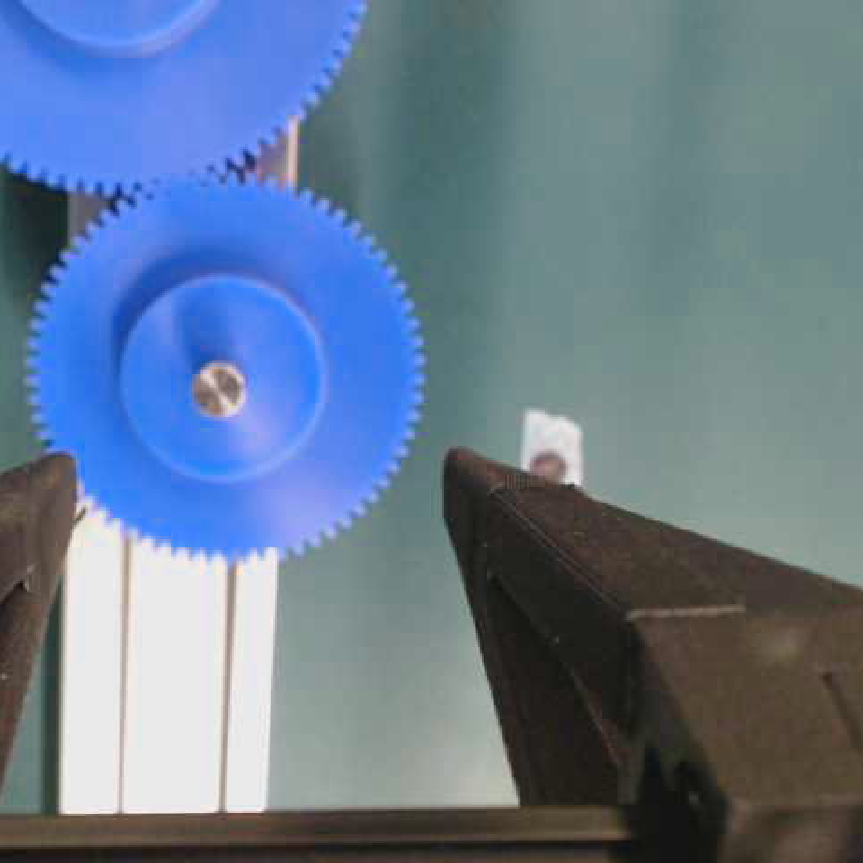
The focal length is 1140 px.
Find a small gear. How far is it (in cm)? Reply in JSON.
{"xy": [225, 367], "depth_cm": 27.0}
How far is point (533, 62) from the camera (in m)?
0.336
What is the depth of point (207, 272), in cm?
29.3
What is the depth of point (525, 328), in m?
0.351
